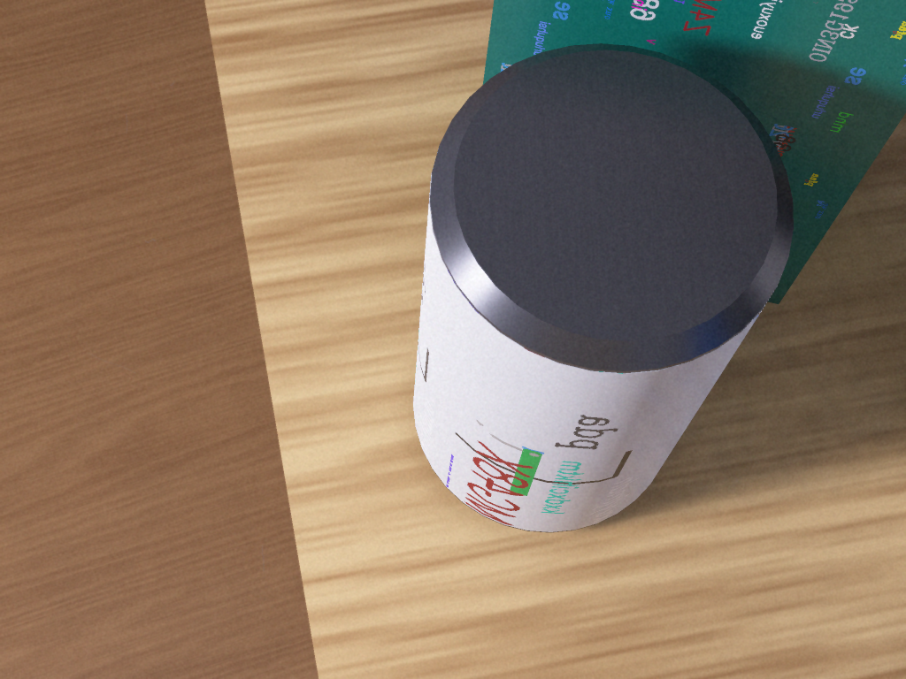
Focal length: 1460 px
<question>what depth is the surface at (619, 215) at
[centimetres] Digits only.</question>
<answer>26</answer>
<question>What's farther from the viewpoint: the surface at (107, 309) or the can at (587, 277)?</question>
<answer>surface at (107, 309)</answer>
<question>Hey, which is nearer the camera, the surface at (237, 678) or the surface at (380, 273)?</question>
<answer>surface at (380, 273)</answer>
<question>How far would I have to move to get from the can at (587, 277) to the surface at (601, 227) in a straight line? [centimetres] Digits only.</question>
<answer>1</answer>
